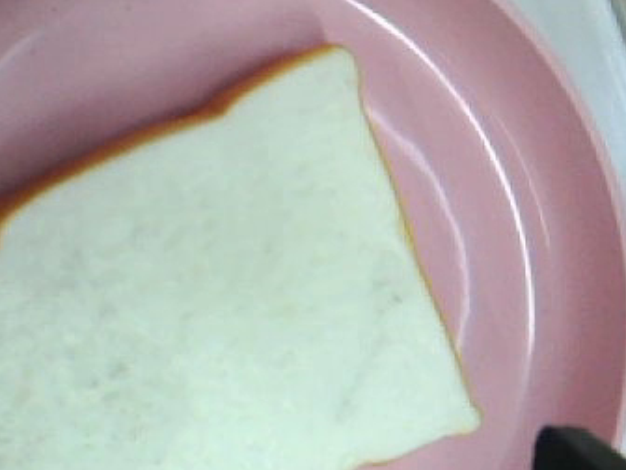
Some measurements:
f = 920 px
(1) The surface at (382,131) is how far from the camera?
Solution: 9.9 inches
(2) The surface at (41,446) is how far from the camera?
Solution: 7.8 inches
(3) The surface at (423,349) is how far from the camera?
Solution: 9.5 inches
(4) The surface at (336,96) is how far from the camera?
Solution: 8.9 inches
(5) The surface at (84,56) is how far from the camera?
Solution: 8.5 inches
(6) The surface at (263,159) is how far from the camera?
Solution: 8.6 inches
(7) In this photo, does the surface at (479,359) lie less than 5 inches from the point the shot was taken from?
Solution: no
